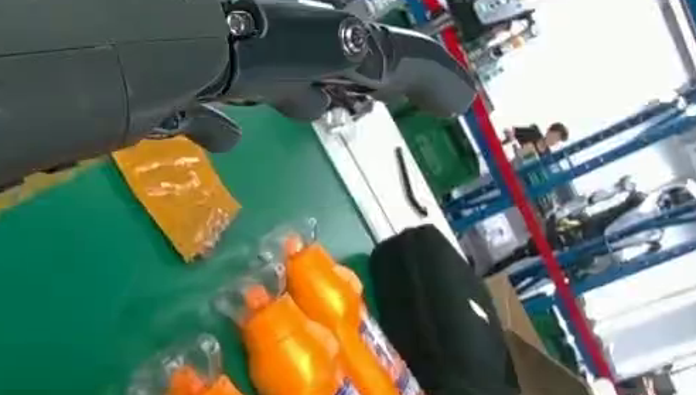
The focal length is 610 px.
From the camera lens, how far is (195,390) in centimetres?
34.2

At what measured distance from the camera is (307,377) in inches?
17.22

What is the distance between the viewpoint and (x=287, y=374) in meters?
0.436

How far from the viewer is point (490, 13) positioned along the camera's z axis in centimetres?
349.2
